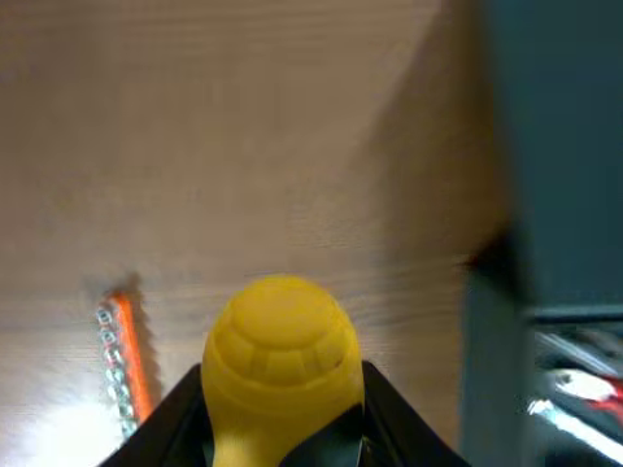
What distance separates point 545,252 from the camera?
Along the camera's viewing axis, point 545,252 is 18.3 cm out.
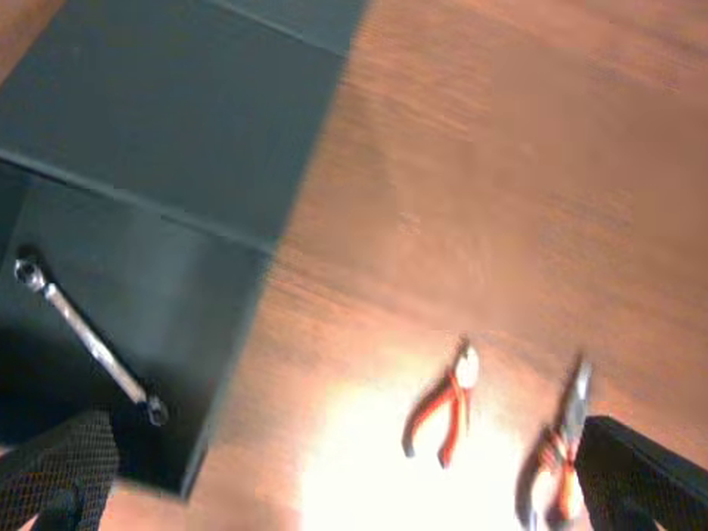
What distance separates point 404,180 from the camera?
Along the camera's viewing axis, point 404,180 is 40.5 cm out.
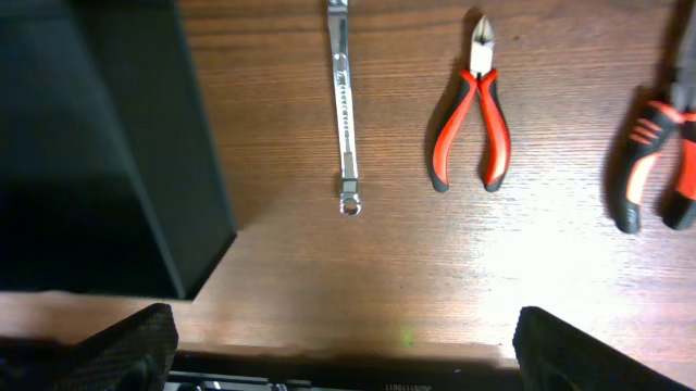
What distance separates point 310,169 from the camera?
Along the camera's viewing axis, point 310,169 is 26.7 cm out.
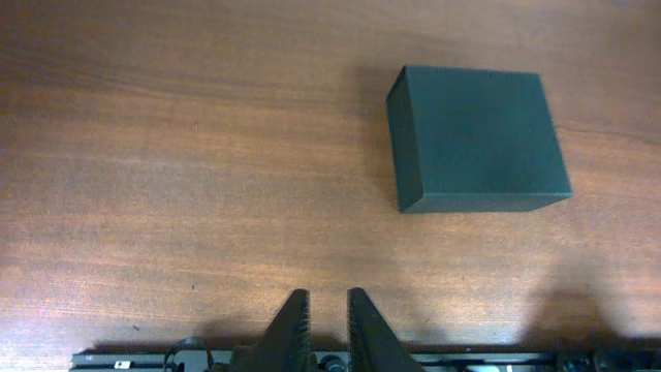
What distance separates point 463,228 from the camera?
Along the camera's viewing axis, point 463,228 is 47.3 cm out.
